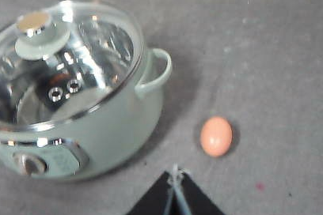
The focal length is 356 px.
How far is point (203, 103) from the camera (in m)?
0.551
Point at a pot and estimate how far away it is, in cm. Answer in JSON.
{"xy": [70, 103], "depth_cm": 55.4}
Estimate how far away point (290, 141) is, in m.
0.481
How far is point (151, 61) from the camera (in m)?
0.455
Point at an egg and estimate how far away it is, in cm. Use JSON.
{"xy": [217, 136], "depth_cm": 46.6}
